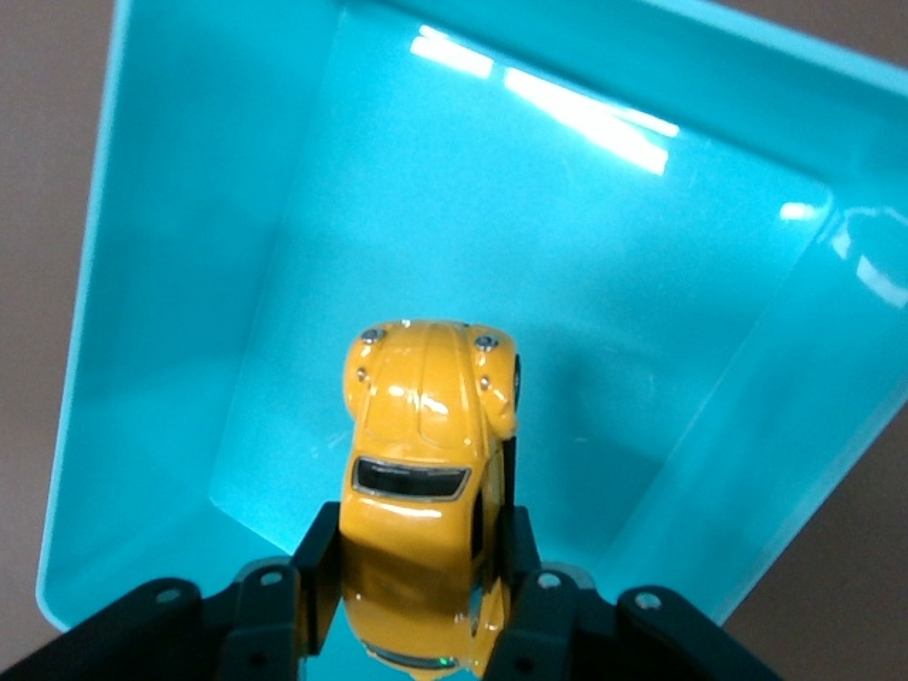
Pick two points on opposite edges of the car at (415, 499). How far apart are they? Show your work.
Real size ≈ 4.5 cm
Endpoints: (343, 497), (504, 502)
Size in pixels = sqrt((504 - 343)^2 + (502 - 497)^2) = 161 px
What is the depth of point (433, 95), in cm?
24.6
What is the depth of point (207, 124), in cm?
21.1
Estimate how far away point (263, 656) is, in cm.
8.7
